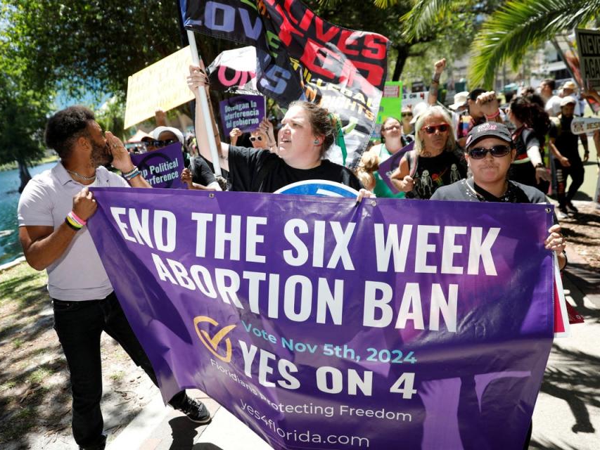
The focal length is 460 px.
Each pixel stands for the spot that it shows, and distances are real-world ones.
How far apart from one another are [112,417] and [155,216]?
188 cm

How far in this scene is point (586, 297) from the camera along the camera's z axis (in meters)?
4.59

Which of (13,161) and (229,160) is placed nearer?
(229,160)

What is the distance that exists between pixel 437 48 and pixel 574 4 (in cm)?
2714

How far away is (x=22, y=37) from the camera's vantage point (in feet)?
45.8

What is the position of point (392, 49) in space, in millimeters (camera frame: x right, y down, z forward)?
(4691, -8948, 23738)

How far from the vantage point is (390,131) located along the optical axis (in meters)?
5.38

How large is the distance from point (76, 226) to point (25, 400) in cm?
225

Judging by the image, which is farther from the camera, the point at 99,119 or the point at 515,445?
the point at 99,119

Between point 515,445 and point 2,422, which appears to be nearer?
point 515,445

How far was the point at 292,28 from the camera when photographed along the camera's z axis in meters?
3.27

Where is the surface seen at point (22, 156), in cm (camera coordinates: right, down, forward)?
(-2146, -531, 3516)

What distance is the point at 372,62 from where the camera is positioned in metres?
3.45

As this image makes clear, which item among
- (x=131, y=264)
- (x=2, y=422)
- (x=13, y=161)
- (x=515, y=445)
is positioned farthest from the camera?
(x=13, y=161)

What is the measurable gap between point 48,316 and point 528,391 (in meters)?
5.51

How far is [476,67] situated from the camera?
700cm

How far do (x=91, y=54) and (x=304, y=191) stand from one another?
14.1 meters

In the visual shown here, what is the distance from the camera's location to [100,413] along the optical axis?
2.63 meters

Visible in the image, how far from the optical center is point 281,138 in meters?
2.50

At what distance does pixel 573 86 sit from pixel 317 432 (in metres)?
10.8

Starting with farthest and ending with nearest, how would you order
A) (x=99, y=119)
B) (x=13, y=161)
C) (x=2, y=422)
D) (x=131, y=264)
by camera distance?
(x=99, y=119) > (x=13, y=161) > (x=2, y=422) > (x=131, y=264)

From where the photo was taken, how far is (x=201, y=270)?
2.19 meters

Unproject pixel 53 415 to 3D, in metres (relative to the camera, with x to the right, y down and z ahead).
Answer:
(-1.85, 1.43, 3.41)
